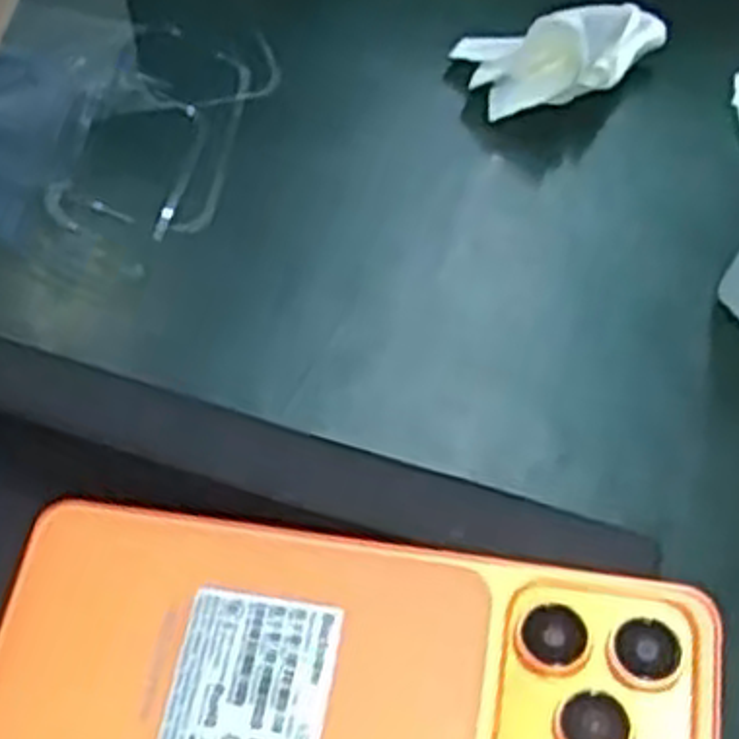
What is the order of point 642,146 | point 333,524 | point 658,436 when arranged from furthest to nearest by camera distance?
point 642,146 → point 658,436 → point 333,524

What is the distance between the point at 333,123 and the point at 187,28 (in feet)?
0.191

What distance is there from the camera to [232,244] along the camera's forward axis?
1.243 ft

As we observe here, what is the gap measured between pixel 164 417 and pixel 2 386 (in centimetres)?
4.1

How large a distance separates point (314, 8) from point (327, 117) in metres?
0.054

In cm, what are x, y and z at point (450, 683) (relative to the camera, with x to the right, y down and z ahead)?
(1.8, 7.0, 29.1)

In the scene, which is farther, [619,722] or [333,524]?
[333,524]

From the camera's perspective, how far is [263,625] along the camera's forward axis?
11.78 inches

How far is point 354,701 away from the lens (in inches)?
11.46

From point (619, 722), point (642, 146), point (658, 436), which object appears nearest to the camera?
point (619, 722)

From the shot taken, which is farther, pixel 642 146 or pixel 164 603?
pixel 642 146

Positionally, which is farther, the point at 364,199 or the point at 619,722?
the point at 364,199

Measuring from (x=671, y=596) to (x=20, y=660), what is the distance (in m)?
0.149

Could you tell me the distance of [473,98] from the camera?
419 mm

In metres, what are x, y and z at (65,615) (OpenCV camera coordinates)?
(-0.071, 0.057, 0.303)

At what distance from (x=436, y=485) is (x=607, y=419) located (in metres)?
0.075

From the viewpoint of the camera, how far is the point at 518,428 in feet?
1.203

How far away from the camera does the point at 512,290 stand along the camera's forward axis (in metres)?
0.392

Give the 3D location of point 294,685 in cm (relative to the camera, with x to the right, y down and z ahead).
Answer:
(-1.7, 7.0, 29.2)

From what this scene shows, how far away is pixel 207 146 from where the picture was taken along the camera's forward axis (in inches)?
15.70

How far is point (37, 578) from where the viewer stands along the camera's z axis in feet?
1.010

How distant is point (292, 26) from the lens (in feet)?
1.407

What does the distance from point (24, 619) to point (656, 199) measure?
241 mm
